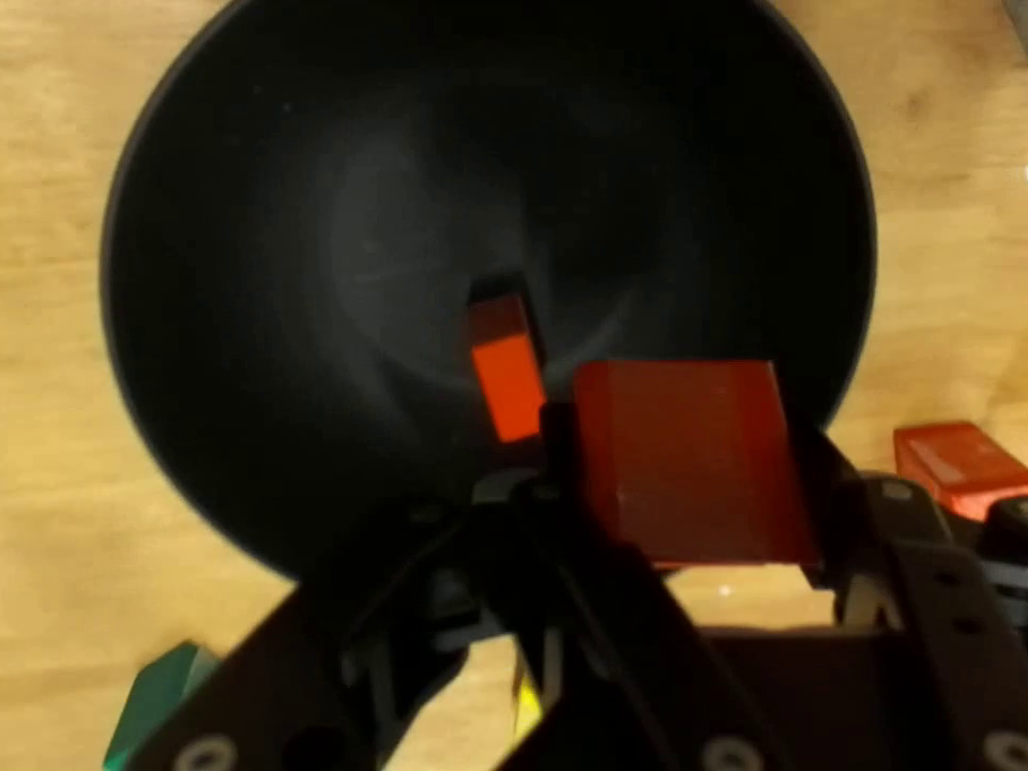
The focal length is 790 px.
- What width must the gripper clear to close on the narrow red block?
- Best guess: 0.017 meters.
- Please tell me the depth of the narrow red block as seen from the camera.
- 0.221 meters, roughly.
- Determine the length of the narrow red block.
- I'd put the narrow red block at 0.042 meters.
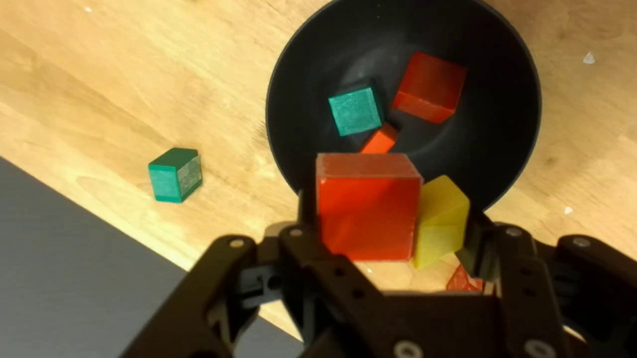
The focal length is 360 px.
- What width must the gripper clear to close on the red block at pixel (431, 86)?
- Best guess: 0.041 meters.
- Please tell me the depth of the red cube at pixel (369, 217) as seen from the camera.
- 0.124 meters, roughly.
